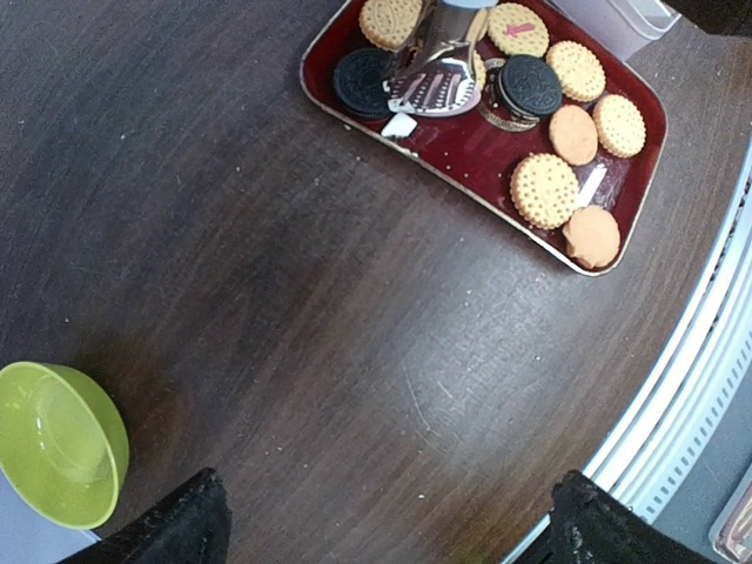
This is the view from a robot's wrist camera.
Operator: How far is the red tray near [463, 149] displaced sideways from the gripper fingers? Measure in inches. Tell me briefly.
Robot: My estimate is 1.8 inches to the right.
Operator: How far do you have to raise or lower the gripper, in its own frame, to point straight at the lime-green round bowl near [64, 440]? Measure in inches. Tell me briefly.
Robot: Move the gripper 3.6 inches down.
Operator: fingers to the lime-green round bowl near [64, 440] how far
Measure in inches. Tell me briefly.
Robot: I estimate 10.2 inches.
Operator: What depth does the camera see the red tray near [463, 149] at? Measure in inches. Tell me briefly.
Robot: 9.1 inches from the camera.
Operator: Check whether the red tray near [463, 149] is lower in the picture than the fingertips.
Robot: No.
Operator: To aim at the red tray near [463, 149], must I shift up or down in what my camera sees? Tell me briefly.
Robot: Head up to aim at the red tray near [463, 149].
